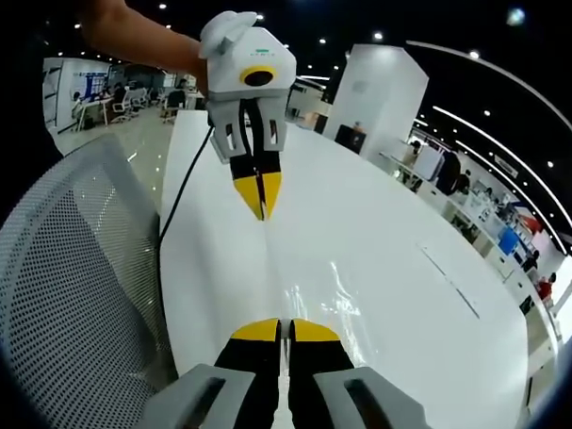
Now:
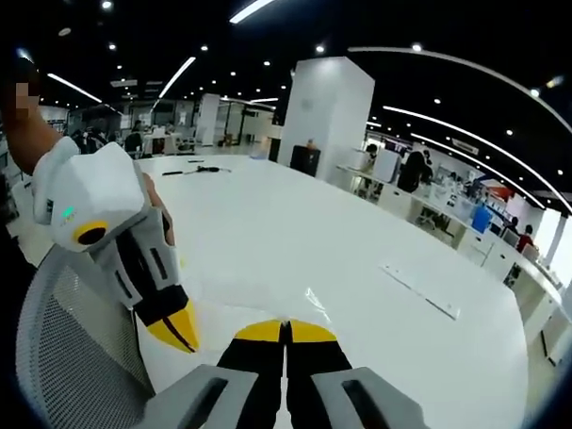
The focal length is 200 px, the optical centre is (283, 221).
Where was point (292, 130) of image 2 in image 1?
[340, 110]
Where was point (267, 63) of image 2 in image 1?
[322, 41]
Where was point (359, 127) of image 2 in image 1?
[407, 121]
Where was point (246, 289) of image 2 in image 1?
[293, 231]
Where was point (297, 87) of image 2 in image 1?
[351, 68]
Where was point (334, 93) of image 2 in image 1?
[387, 81]
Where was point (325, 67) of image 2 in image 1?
[382, 54]
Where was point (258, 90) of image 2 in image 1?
[310, 66]
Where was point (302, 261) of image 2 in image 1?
[349, 220]
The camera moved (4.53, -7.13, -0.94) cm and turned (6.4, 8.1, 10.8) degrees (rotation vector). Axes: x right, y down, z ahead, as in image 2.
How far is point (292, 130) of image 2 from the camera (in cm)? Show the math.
Match in image 1: (340, 110)
Lens distortion: too large to triangulate
Depth ~ 280.0 cm
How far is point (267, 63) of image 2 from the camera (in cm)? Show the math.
Match in image 1: (322, 41)
Lens distortion: too large to triangulate
Depth ~ 332.9 cm
